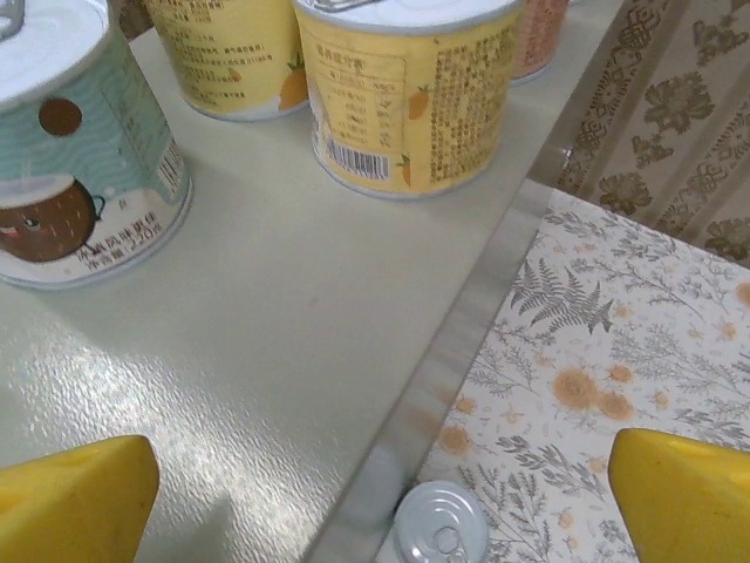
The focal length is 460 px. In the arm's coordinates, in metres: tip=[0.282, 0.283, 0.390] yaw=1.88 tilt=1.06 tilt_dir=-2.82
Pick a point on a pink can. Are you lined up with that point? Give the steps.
Pink can: pixel (543, 18)
Going straight down, the gripper lands at: (386, 482)
Error right in the image ~ 0.069 m
Error up in the image ~ 0.166 m
Image right, in the arm's axes = (cos(yaw), sin(yaw)) = (cos(1.88), sin(1.88)) = (-0.304, 0.953)
Image up, in the arm's axes = (-sin(yaw), cos(yaw)) = (-0.953, -0.304)
Move = error right * image right + error up * image up = 0.069 * (-0.304, 0.953) + 0.166 * (-0.953, -0.304) = (-0.179, 0.015) m
Goal = tip + move = (0.282, 0.283) + (-0.179, 0.015) = (0.103, 0.298) m
Distance to move = sqrt((-0.179)**2 + 0.015**2) = 0.180 m
Lined up (within 0.02 m)? 0.180 >= 0.02, so no
